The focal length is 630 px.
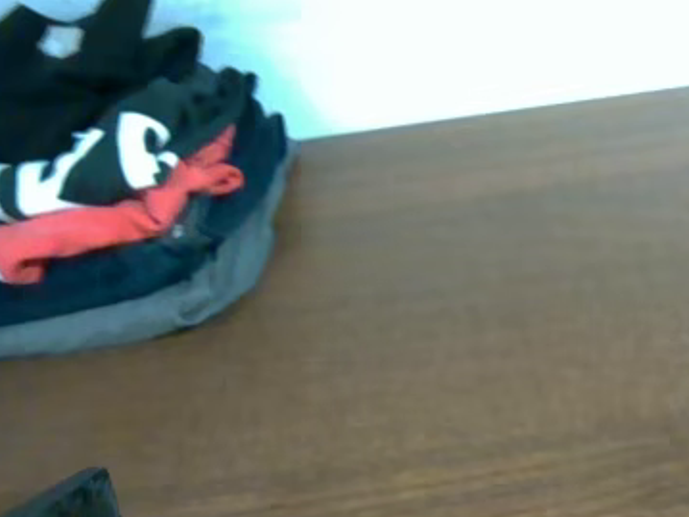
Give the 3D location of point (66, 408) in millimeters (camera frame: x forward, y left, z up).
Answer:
(381, 160, -87)

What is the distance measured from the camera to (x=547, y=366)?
1.057ft

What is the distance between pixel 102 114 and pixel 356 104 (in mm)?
252

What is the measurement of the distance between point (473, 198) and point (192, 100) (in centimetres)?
21.7

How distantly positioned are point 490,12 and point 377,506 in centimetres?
43.7

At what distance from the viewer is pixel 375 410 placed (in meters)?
0.325

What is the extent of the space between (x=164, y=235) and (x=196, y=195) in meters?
0.033

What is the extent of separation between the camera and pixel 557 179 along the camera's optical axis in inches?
18.59

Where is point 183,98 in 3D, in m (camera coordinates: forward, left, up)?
(0.446, 0.108, 0.108)

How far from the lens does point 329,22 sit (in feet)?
1.839

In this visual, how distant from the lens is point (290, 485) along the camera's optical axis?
0.300m

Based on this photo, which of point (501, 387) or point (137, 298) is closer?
point (501, 387)

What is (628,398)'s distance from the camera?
293 millimetres

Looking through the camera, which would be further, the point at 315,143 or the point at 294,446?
the point at 315,143

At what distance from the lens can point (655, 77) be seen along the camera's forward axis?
1.838 ft

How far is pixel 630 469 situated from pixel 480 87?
0.410 metres

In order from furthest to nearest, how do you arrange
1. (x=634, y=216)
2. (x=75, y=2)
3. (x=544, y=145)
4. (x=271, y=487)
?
(x=75, y=2), (x=544, y=145), (x=634, y=216), (x=271, y=487)

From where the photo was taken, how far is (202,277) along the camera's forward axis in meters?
0.400

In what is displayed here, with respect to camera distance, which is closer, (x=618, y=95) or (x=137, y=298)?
(x=137, y=298)

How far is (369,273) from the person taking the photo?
0.425m

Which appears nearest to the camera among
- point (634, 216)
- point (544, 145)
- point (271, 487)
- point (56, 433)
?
point (271, 487)

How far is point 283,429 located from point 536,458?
131mm

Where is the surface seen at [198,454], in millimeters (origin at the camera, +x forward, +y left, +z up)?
(329, 74, -101)
